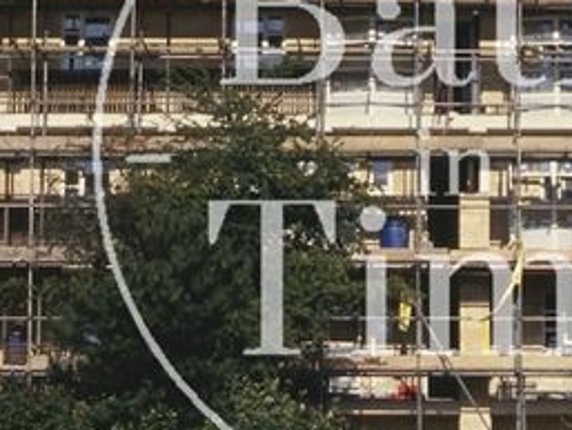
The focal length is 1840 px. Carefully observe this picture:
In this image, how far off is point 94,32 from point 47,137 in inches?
120

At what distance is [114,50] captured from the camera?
3350cm

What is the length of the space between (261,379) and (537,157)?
9546 mm

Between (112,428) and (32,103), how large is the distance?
12005 mm

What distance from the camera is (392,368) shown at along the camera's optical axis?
3121 cm

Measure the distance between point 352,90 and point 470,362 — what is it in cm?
558

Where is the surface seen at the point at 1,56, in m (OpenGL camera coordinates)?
(-5.16, 2.88, -34.07)

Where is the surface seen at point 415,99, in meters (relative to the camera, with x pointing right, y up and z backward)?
(2.31, 2.08, -32.96)

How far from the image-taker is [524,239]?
33008mm

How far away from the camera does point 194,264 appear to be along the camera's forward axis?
24647 millimetres

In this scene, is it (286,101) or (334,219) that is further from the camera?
(286,101)

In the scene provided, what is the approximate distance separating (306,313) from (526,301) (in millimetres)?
8308

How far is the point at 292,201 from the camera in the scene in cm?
2789

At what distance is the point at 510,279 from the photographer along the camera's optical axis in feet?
107

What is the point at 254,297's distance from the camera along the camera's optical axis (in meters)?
25.8

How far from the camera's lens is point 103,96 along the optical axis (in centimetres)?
3318

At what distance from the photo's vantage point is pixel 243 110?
28.9 metres

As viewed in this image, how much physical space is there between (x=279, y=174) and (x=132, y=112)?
5.69m

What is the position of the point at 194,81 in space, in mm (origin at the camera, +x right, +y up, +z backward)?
(-1618, 2380, -33032)

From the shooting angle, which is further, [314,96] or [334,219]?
[314,96]
